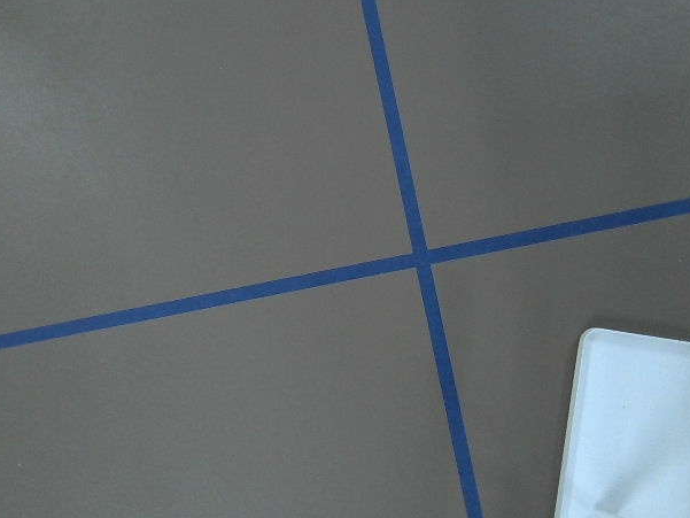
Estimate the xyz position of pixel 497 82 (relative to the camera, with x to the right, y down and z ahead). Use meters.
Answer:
(0.106, -0.123, 0.373)

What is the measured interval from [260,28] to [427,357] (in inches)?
10.35

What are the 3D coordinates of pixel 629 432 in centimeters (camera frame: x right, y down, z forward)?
(18.7, 11.4, 35.4)

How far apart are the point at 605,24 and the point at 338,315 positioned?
274 millimetres

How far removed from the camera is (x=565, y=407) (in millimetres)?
360

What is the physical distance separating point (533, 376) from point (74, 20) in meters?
0.418

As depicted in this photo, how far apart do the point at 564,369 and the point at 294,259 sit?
198 mm

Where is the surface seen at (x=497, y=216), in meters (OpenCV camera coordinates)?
(0.105, -0.029, 0.368)

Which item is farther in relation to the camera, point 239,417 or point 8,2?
point 8,2

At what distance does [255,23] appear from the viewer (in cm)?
38.5

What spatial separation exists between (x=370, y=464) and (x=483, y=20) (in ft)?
1.045

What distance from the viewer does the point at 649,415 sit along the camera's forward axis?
13.92 inches

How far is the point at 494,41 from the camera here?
37.4 centimetres

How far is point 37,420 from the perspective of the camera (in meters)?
0.380

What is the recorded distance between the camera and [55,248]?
1.264 feet

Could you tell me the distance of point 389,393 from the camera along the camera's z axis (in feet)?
1.203

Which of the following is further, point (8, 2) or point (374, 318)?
point (8, 2)

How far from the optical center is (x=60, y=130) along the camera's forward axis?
1.277 ft

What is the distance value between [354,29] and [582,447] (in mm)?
326

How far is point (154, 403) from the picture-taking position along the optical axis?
1.233ft
